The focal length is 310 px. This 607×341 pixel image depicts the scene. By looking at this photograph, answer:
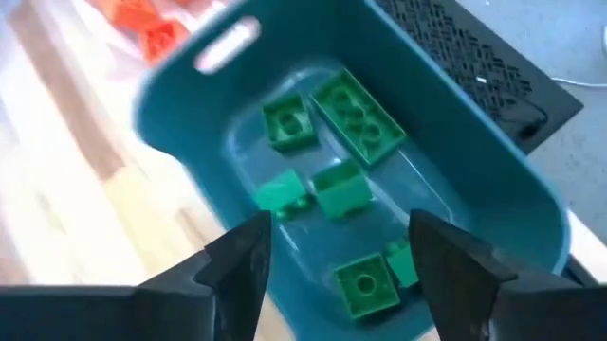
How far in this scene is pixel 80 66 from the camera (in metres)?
0.289

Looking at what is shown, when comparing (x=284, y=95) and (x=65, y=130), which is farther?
(x=65, y=130)

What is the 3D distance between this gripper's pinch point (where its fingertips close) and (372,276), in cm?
10.0

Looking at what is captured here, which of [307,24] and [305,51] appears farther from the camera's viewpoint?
[305,51]

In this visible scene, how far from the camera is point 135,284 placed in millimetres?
244

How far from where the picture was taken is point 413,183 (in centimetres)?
21.3

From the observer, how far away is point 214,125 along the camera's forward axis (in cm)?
23.0

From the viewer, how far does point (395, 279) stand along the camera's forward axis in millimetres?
193

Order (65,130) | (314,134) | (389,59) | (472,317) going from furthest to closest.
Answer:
(65,130)
(314,134)
(389,59)
(472,317)

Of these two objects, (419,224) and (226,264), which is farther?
(419,224)

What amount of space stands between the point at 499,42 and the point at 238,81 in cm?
47.2

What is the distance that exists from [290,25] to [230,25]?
41mm

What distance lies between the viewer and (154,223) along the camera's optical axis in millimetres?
250

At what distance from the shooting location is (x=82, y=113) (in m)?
0.280

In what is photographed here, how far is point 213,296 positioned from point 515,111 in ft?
1.763

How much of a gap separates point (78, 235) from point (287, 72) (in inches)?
8.85

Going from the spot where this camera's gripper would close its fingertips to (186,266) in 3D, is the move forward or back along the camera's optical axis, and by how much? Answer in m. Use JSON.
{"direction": "back", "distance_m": 0.041}

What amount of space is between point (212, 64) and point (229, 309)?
0.167m

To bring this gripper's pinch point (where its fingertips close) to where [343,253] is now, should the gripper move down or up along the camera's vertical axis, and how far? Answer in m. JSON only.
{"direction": "down", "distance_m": 0.037}

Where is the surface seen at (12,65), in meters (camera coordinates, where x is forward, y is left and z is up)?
(0.304, 0.293, 0.106)

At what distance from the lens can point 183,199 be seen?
0.816ft

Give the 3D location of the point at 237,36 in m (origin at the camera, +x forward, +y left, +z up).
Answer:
(0.195, 0.044, 0.087)

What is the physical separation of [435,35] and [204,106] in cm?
45.3

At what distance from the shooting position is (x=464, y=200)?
19.9 cm

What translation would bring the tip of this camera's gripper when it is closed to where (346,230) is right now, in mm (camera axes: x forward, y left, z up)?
(105, -17, -22)

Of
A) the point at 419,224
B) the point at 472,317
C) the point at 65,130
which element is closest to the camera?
the point at 472,317

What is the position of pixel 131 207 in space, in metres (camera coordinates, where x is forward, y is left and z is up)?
(0.256, 0.147, -0.030)
